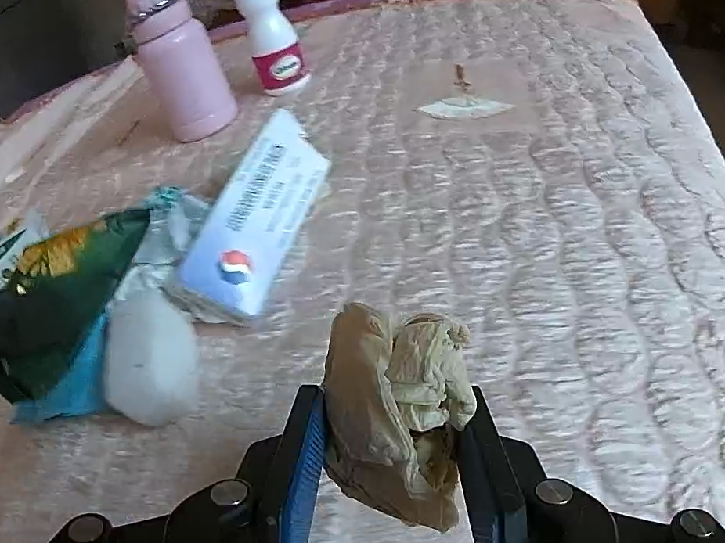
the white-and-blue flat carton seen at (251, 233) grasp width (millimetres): 47
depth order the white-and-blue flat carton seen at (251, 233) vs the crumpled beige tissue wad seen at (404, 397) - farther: white-and-blue flat carton
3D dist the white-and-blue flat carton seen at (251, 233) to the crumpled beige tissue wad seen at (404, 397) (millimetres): 168
